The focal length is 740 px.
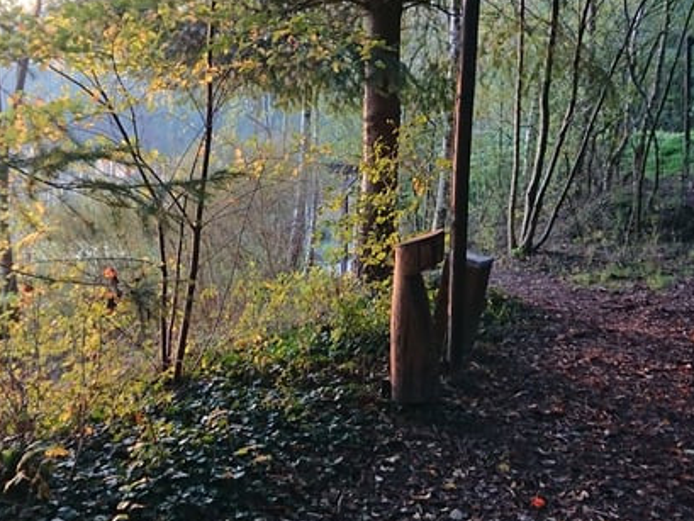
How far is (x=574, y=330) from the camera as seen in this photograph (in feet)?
20.8

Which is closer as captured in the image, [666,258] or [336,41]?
[336,41]

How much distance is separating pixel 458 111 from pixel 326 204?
5.29ft

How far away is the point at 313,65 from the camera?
6402 mm

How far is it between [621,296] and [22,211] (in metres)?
5.93

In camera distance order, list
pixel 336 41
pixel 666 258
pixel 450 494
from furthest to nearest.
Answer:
1. pixel 666 258
2. pixel 336 41
3. pixel 450 494

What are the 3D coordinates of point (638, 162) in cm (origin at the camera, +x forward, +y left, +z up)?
(1039, -402, 137)

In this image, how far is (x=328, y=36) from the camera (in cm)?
568

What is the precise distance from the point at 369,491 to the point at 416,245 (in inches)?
54.9

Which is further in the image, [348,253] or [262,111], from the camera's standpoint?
[262,111]

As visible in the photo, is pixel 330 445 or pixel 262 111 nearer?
pixel 330 445

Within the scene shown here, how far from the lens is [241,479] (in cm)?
365

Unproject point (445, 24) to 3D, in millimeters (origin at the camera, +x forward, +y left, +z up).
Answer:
(9178, -1225, 2953)

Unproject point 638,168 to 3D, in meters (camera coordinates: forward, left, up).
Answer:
(10.31, -3.99, 1.27)

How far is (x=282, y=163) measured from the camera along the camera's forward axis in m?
5.83

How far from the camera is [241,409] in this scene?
14.5 feet

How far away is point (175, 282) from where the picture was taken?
181 inches

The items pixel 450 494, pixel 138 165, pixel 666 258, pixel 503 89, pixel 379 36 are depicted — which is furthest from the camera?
pixel 503 89

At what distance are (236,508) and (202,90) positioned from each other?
3070mm

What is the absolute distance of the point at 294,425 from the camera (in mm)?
4244

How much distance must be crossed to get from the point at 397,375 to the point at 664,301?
13.2 ft

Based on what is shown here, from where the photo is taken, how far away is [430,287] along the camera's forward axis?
21.5 ft

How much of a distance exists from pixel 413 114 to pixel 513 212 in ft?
12.7
